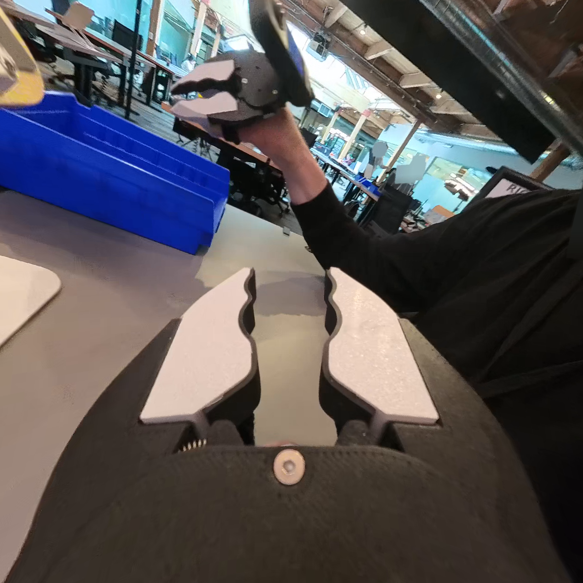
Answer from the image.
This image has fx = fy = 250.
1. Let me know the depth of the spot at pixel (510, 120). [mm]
I'd say 3829 mm.
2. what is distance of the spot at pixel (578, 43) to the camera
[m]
Somewhere near 2.916 m.
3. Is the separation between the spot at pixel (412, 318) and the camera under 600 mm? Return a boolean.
true
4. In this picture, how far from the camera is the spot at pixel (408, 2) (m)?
That's 2.963 m.
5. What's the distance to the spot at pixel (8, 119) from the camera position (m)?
Close to 0.281 m.
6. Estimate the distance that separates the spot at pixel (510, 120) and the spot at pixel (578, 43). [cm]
The distance is about 95.6 cm.
